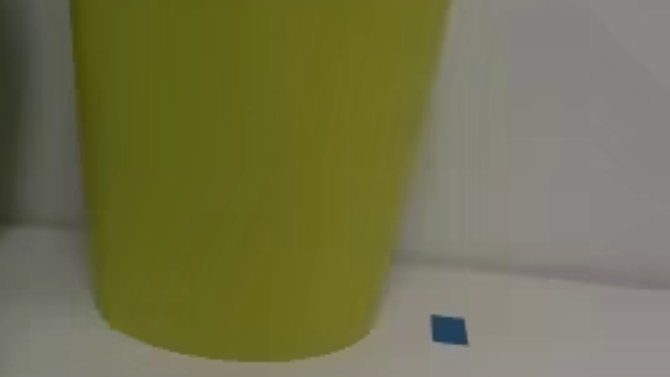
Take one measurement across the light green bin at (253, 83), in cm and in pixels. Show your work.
Physical size: about 16.4 cm
Edges: (78, 93), (420, 111)
Apparent size = sqrt((420 - 78)^2 + (111 - 93)^2) = 342 px
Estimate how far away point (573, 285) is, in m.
0.621
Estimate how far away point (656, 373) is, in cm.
51.0
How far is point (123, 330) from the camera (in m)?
0.507
